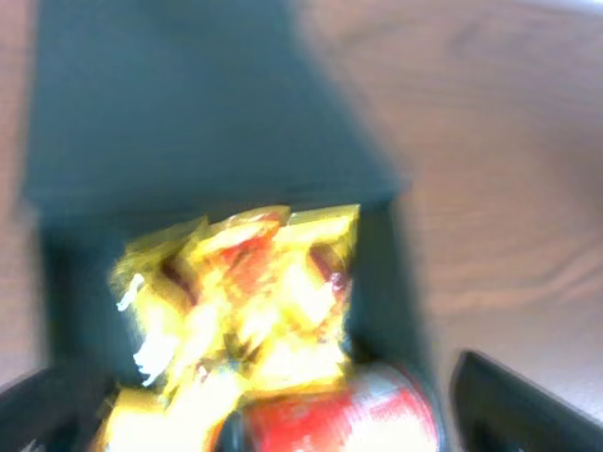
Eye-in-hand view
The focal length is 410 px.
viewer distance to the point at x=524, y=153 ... 407 millimeters.
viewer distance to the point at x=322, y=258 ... 267 millimeters.
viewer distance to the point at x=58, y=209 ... 232 millimeters.
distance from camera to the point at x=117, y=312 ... 237 millimeters.
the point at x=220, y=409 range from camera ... 216 millimeters.
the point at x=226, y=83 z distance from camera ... 271 millimeters.
